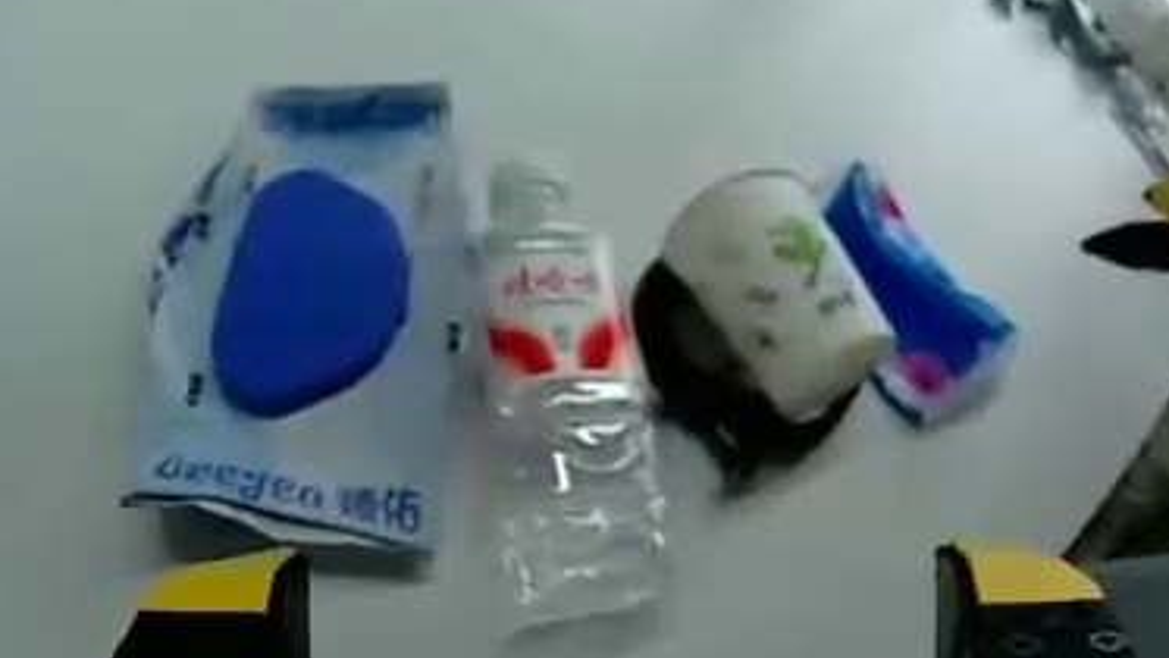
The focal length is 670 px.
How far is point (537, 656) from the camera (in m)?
0.189
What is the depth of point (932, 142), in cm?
47.4
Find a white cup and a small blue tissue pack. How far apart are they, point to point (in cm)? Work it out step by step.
White cup: at (760, 255), depth ≈ 23.6 cm
Small blue tissue pack: at (311, 271), depth ≈ 24.2 cm
Offset across the image ≈ 17.0 cm
Depth offset = 24.2 - 23.6 = 0.6 cm
Total distance = sqrt(offset across the image^2 + depth offset^2) = sqrt(17.0^2 + 0.6^2) = 17.0 cm
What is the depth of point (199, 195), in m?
0.251
